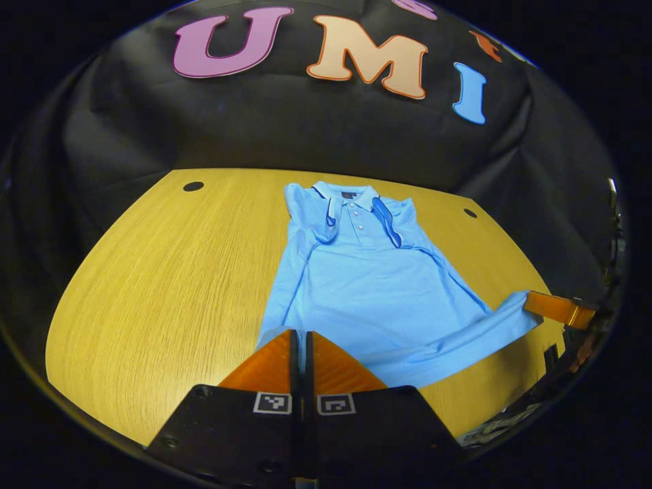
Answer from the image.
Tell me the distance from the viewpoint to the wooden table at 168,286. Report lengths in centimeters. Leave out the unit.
23.1
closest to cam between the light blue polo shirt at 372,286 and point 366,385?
point 366,385
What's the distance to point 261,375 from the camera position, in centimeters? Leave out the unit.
8.3
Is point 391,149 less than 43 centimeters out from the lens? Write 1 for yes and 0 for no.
0
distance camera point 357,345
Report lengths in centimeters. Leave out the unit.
22.1
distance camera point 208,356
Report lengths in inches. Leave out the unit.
7.0
